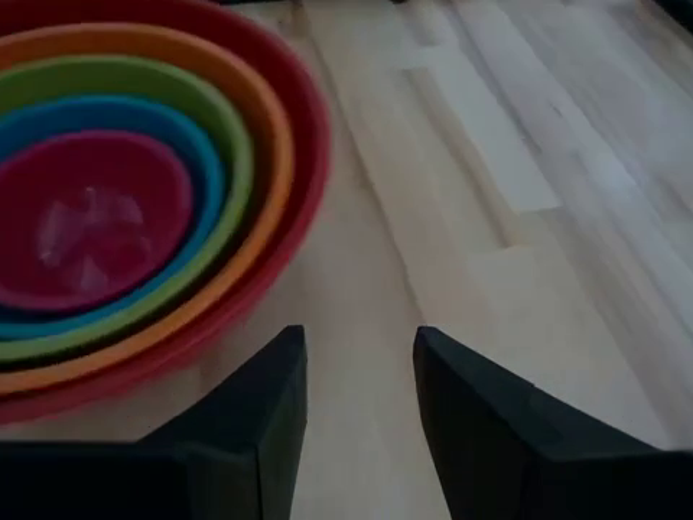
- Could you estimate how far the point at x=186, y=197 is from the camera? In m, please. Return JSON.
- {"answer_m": 0.239}
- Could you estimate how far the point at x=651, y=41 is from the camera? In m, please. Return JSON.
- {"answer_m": 0.492}
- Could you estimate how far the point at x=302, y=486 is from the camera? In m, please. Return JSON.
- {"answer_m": 0.240}
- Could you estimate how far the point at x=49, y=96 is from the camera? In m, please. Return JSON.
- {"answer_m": 0.273}
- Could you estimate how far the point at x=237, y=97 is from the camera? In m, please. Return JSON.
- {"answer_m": 0.262}
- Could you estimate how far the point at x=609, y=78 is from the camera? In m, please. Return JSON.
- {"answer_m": 0.453}
